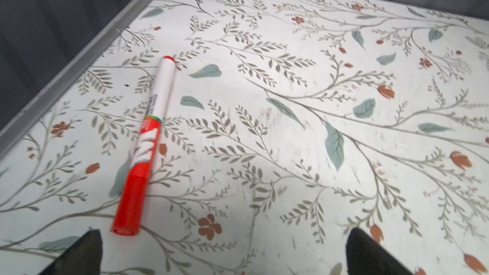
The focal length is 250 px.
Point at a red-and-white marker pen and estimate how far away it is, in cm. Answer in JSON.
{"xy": [146, 145], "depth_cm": 17.4}
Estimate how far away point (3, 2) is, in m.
0.218
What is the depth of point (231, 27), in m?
0.292
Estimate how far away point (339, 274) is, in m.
0.145
